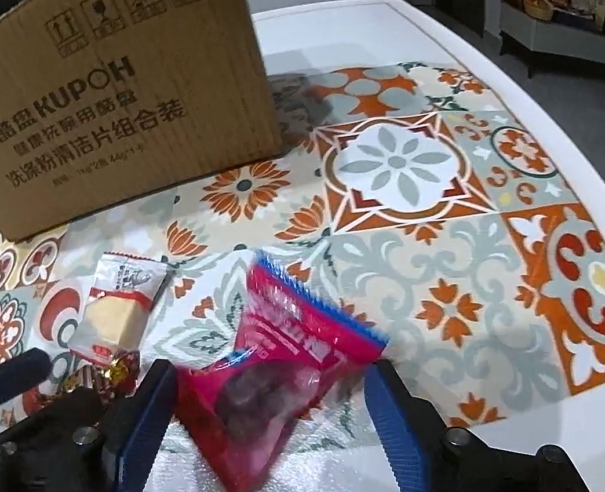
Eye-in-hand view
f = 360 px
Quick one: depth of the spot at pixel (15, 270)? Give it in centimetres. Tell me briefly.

Seen from the camera, the spot at pixel (15, 270) lies at a depth of 20.7 centimetres.

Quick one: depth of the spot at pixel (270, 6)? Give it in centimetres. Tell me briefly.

Seen from the camera, the spot at pixel (270, 6) lies at a depth of 109.4 centimetres.

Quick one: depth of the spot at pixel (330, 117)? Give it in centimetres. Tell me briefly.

Seen from the camera, the spot at pixel (330, 117) lies at a depth of 24.4 centimetres.

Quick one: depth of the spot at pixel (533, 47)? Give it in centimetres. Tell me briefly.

Seen from the camera, the spot at pixel (533, 47) lies at a depth of 150.3 centimetres.

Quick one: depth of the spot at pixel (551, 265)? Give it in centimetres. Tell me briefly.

Seen from the camera, the spot at pixel (551, 265) lies at a depth of 14.4 centimetres.

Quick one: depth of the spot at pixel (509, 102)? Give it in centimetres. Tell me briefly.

Seen from the camera, the spot at pixel (509, 102) lies at a depth of 23.1 centimetres.

